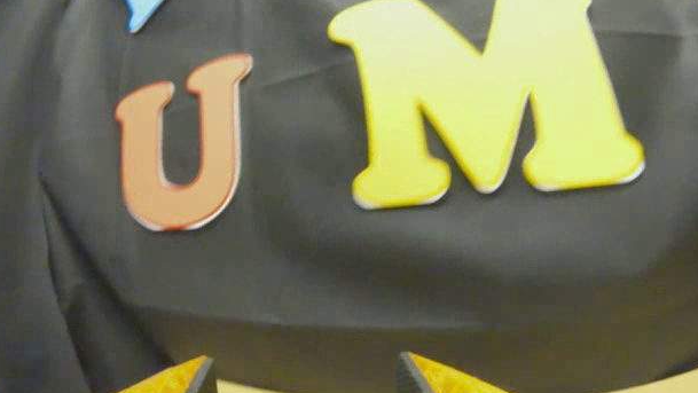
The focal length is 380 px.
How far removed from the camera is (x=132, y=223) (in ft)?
1.642

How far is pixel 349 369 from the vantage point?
1.364 feet

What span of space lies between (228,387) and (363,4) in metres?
0.671

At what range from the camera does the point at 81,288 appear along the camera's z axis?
52.7cm

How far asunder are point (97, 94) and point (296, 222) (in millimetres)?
489

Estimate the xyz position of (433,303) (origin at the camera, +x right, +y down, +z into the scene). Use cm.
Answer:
(9.2, 12.6, 36.6)

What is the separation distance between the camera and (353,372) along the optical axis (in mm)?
416

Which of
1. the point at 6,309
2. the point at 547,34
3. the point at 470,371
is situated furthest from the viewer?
the point at 6,309

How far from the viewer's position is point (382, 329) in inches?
15.28

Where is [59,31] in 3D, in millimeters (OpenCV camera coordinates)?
(-623, -438, 545)

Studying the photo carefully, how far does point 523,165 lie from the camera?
0.332 meters

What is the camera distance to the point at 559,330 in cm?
32.9

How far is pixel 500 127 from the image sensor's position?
338 mm

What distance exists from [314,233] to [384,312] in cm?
12.7

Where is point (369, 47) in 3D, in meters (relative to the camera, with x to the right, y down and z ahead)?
(0.027, -0.189, 0.379)

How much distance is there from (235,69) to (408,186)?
0.282 metres

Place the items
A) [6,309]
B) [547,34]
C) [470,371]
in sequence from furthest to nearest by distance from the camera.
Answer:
[6,309], [470,371], [547,34]

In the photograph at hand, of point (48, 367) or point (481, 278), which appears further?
point (48, 367)

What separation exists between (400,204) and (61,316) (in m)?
0.665

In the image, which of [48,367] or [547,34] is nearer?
[547,34]

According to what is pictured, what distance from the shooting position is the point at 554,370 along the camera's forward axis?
1.113ft

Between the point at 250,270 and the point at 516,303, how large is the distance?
314 mm
